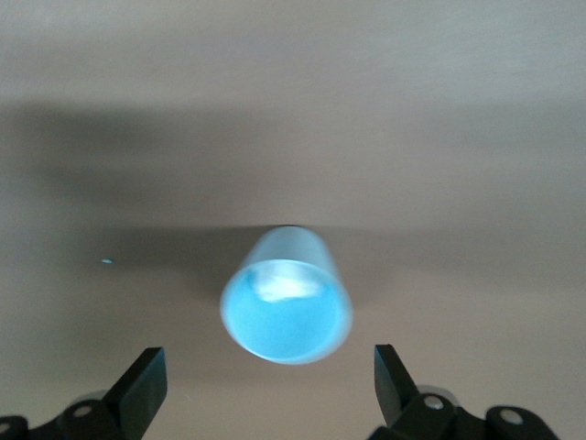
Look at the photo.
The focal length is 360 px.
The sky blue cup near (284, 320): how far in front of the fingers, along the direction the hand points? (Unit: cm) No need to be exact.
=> 9 centimeters
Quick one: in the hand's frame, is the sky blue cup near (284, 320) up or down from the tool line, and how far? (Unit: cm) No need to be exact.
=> 2 centimeters down
